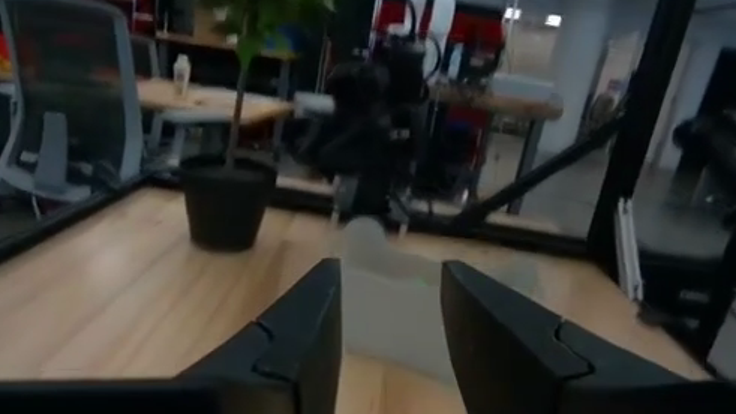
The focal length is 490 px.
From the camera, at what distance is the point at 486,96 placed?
2.594 metres

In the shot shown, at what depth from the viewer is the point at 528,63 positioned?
15.762 feet

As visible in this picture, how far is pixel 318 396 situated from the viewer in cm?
7.3

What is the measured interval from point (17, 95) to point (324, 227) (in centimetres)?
154.1

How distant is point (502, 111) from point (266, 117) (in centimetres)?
123.8

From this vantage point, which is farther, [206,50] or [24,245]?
[206,50]

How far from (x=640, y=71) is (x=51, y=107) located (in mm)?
1782

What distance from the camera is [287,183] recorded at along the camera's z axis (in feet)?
2.826

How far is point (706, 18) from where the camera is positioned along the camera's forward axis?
4775 millimetres

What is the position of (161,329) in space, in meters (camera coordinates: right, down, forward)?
(-0.180, 0.106, 0.413)

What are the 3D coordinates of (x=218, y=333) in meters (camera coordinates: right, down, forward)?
(-0.132, 0.112, 0.423)

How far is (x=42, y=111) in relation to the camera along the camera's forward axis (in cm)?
165.1

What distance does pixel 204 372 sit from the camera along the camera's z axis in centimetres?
5.9

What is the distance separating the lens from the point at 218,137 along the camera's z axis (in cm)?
205.4

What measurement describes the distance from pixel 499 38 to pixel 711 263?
3.817 m

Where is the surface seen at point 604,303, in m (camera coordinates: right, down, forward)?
(0.310, 0.127, 0.649)

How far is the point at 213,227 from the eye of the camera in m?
0.572

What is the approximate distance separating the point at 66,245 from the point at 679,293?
0.929 m

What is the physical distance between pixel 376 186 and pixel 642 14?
5109 mm

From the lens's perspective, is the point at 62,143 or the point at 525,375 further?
the point at 62,143

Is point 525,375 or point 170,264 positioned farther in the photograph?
point 170,264

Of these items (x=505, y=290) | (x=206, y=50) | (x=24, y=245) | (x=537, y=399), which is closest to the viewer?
(x=537, y=399)

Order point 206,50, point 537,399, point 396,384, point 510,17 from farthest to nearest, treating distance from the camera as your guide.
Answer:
1. point 510,17
2. point 206,50
3. point 396,384
4. point 537,399
